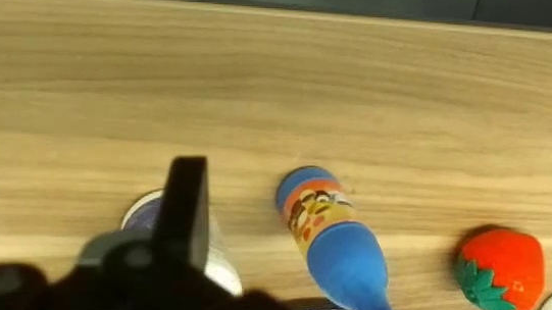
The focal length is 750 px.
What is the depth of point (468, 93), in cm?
38.1
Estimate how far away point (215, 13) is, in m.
0.328
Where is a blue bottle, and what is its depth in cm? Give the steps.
Location: (341, 251)
Opposite edges: (314, 278), (378, 244)
Apparent size = sqrt((378 - 314)^2 + (278 - 244)^2) = 72 px
Physical size: about 3.1 cm
Distance = focal length * physical size / apparent size = 750 * 3.1 / 72 = 32.3 cm
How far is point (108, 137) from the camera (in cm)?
33.8
